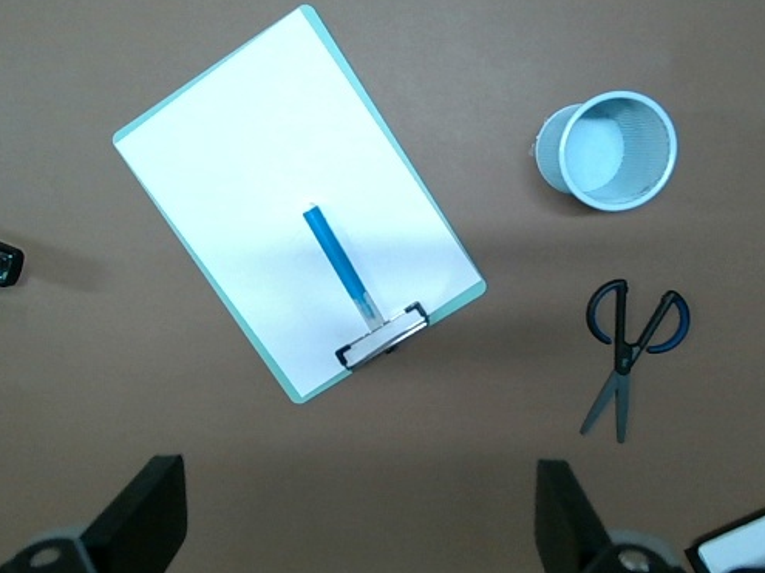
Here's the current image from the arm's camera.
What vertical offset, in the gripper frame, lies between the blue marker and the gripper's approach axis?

Up 3.5 centimetres

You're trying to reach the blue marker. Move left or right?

Left

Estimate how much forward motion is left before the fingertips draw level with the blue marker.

Approximately 39.0 centimetres

